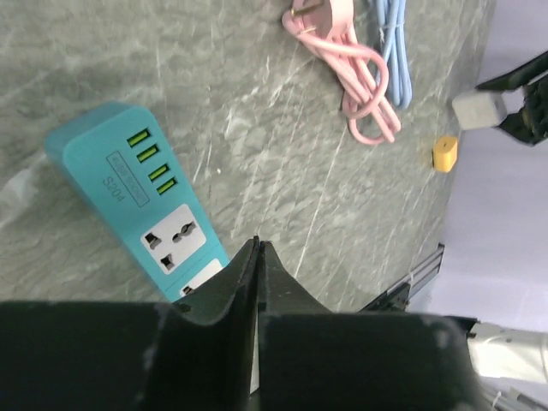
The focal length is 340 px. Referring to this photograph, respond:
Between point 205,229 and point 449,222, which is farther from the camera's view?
point 449,222

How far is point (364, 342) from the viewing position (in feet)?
0.105

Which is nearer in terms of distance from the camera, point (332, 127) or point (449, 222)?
point (332, 127)

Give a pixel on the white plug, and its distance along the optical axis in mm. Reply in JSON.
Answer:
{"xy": [478, 110], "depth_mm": 500}

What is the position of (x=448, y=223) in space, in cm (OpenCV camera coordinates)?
(38.8, 3.4, 73.7)

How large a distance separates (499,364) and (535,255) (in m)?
0.319

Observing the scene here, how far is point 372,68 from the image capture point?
355mm

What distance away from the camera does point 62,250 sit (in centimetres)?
18.6

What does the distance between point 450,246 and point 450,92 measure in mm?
363

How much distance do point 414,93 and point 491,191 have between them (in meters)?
0.350

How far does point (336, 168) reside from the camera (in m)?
0.358

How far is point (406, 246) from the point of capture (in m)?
0.581

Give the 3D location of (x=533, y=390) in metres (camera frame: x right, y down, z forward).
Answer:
(0.508, 0.355, 0.646)

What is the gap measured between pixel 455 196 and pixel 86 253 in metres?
0.721

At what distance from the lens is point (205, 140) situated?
0.232 meters

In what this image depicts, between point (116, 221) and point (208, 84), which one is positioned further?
point (208, 84)

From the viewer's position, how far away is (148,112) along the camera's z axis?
0.547 feet

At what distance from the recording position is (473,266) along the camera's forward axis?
723 mm
